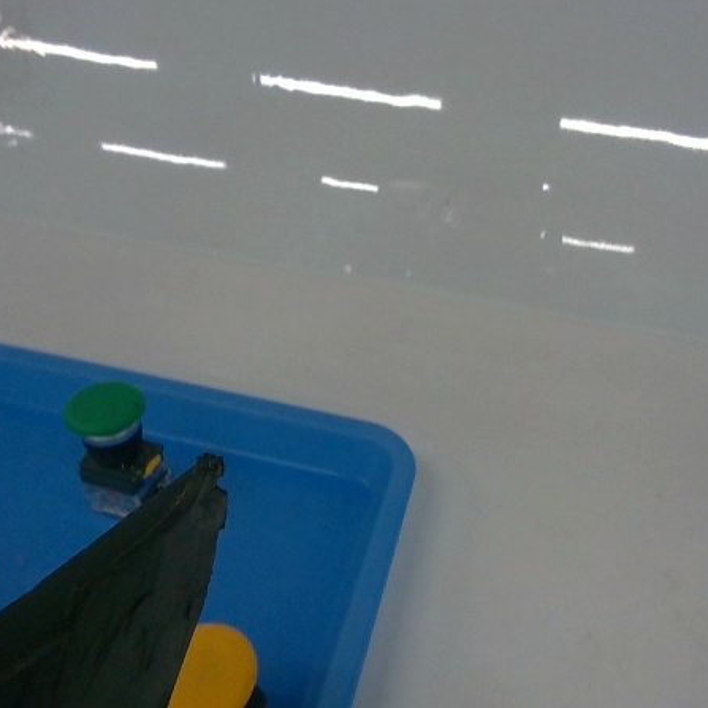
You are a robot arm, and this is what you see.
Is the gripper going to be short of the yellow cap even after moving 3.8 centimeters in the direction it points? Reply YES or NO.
YES
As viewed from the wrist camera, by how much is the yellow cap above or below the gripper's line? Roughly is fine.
14 centimeters down
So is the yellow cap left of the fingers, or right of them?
Left
